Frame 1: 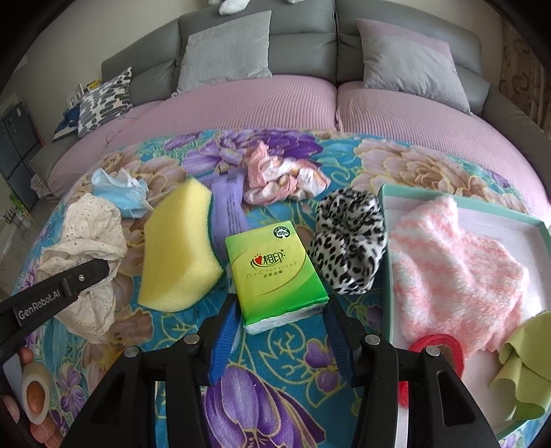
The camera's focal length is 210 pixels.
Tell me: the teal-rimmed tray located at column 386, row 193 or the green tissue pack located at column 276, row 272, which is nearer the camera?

the green tissue pack

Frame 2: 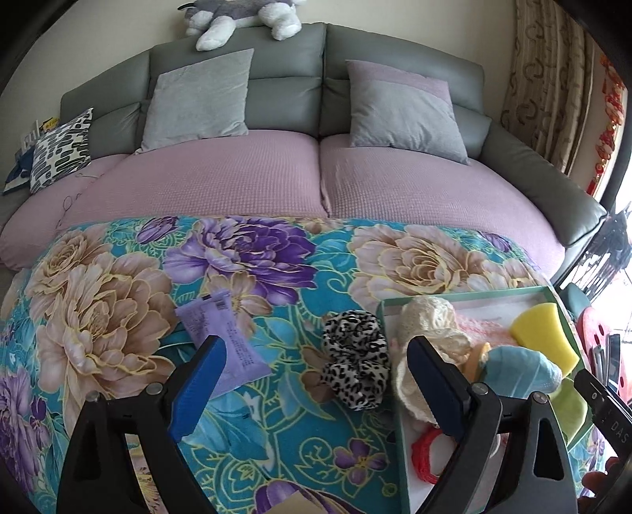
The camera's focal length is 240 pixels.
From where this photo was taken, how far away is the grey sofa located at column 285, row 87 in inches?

26.9 in

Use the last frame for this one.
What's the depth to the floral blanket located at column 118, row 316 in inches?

8.6 in

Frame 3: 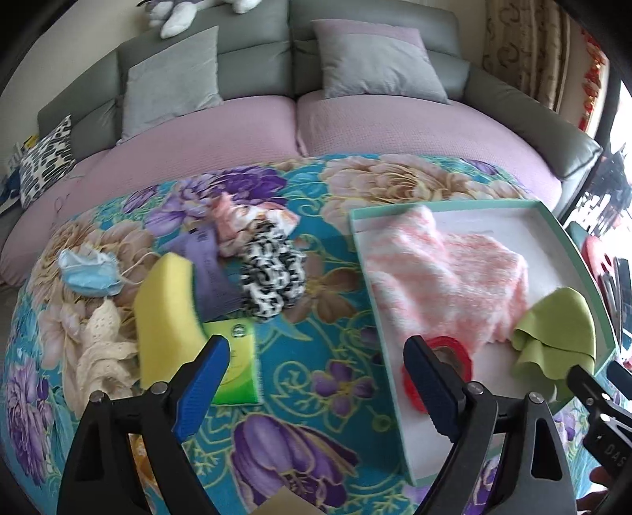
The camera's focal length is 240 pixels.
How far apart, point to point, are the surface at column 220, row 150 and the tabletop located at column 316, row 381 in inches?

16.5 in

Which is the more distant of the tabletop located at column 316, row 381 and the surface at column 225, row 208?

the surface at column 225, row 208

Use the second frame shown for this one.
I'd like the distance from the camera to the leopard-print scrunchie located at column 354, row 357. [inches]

7.7 in

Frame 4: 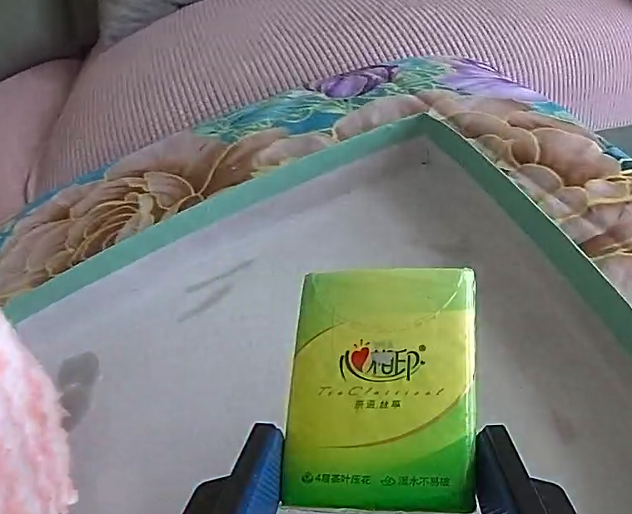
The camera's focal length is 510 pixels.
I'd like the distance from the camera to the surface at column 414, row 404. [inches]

4.4 in

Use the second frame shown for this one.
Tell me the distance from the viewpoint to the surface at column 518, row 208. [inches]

19.1 in

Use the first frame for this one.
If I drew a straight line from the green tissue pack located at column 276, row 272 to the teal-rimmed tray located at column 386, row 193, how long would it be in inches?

5.2 in

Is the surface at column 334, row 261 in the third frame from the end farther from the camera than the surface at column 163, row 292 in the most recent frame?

yes

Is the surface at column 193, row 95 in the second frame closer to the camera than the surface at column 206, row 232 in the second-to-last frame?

no

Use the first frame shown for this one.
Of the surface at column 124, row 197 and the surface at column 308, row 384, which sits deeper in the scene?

the surface at column 124, row 197

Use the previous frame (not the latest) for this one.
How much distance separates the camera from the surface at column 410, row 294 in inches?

7.0 in

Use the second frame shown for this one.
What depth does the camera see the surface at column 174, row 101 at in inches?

21.9 in

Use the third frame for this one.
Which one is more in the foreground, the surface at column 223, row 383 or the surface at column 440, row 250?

the surface at column 223, row 383

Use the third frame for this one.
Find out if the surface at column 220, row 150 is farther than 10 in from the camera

yes

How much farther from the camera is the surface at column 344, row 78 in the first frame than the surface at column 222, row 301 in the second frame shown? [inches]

16.0 in

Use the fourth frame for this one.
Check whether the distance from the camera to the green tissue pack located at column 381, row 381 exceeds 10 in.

no

